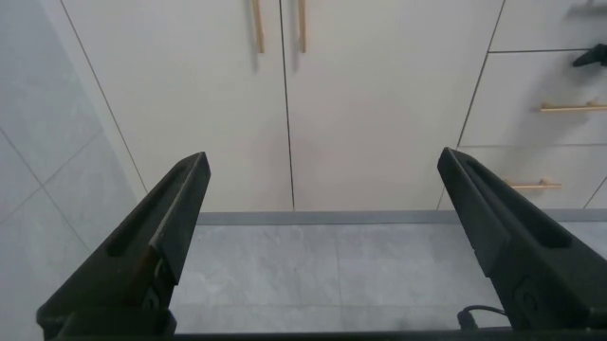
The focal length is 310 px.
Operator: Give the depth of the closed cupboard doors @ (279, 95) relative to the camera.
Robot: It's roughly 0.682 m from the lens.
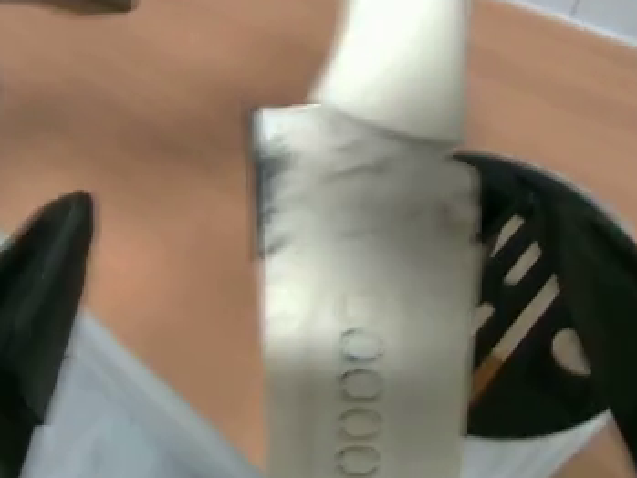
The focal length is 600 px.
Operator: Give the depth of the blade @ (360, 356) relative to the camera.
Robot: It's roughly 0.121 m from the lens.
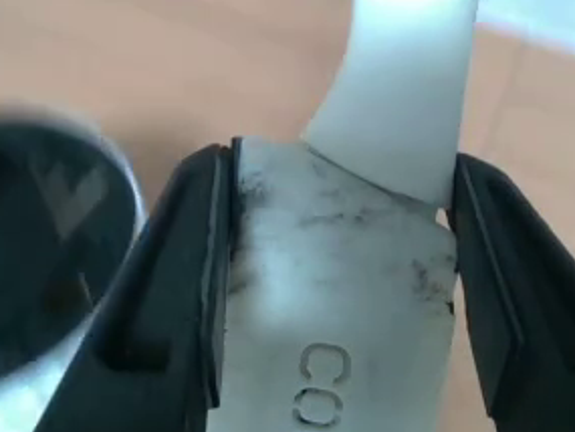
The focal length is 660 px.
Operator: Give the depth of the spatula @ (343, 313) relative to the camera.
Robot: It's roughly 0.121 m from the lens.
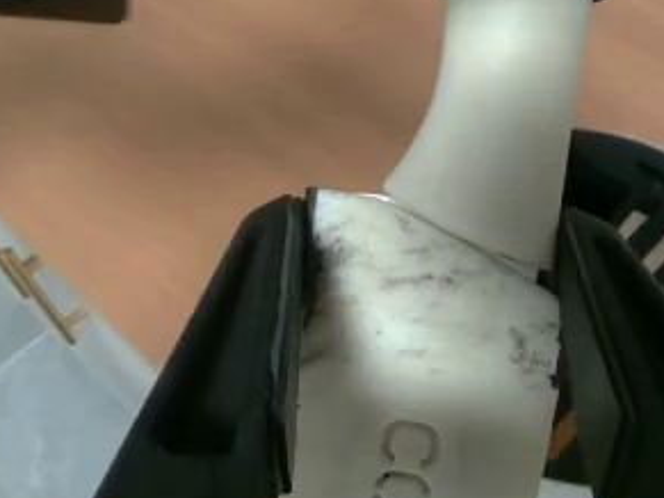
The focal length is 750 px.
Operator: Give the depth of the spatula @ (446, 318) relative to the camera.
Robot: It's roughly 0.120 m from the lens.
